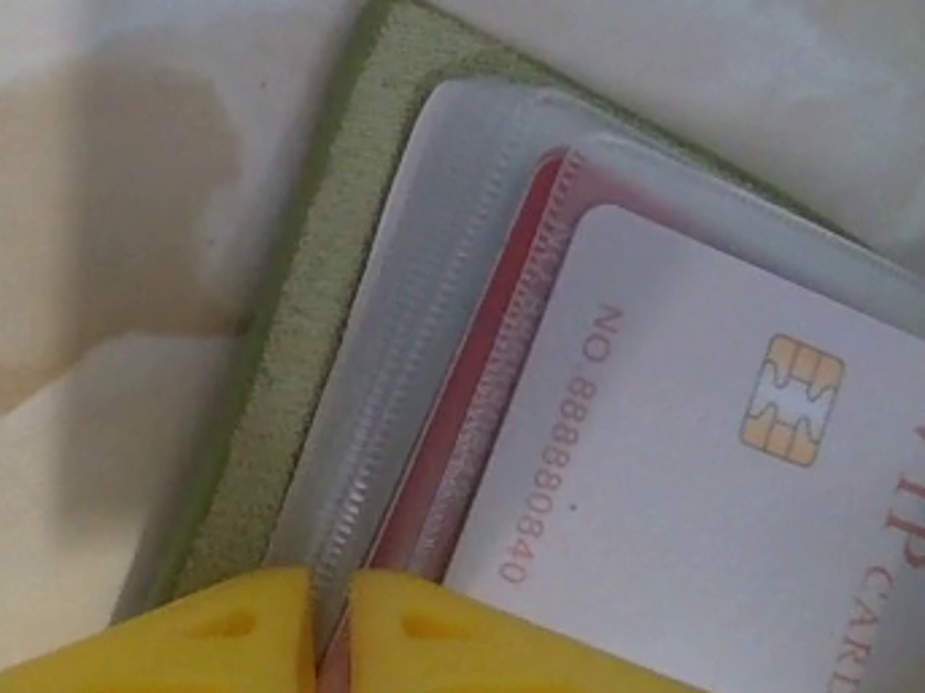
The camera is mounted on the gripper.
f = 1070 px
- Would the claim 'the white VIP card at [742, 484] sits to the left of the red card at [494, 349] from the camera's view' be a mistake?
- yes
- Which side of the white VIP card at [742, 484], left or right as the camera sees it, would you poke so that it slides farther from the red card at [494, 349]?
- left
